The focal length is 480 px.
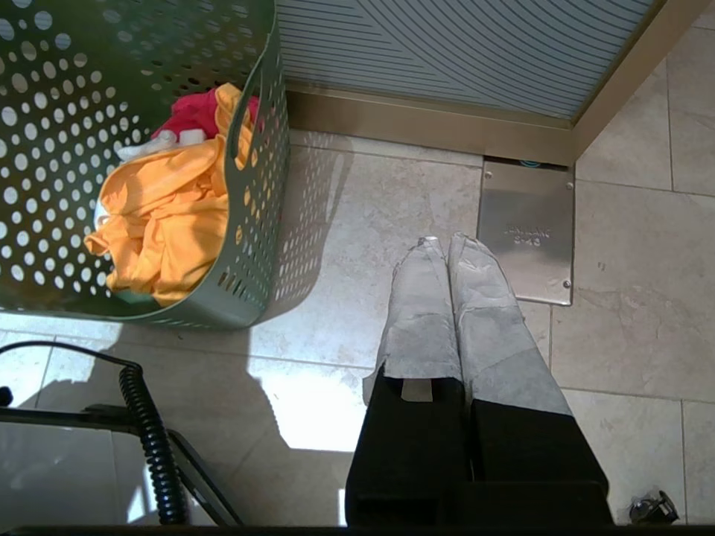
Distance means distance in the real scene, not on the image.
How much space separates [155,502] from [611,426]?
584mm

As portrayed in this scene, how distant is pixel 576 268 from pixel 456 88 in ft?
1.08

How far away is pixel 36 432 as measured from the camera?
460 mm

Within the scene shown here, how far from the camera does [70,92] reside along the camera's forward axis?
2.033ft

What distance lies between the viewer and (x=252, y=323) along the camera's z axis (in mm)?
704

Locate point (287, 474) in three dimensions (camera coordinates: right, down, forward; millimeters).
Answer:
(-91, 275, 654)

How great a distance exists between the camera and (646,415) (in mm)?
659

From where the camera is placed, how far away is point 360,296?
716 mm

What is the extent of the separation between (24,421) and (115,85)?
0.43 m

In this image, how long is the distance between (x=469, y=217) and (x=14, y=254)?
22.71 inches

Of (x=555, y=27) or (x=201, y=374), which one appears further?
(x=201, y=374)

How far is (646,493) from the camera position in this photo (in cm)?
63.4

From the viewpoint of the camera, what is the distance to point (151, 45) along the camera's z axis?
2.060ft

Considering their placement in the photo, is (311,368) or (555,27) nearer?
(555,27)

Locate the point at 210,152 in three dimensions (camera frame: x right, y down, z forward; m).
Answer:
(-0.172, -0.139, 0.595)

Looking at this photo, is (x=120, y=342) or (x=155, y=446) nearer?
(x=155, y=446)

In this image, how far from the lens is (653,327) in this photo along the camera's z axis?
68.9 centimetres

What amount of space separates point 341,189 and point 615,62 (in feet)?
1.35

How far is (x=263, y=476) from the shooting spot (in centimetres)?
65.6

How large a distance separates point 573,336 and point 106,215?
2.213 ft

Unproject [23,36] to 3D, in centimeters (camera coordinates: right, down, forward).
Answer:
(-35.2, -24.7, 54.7)
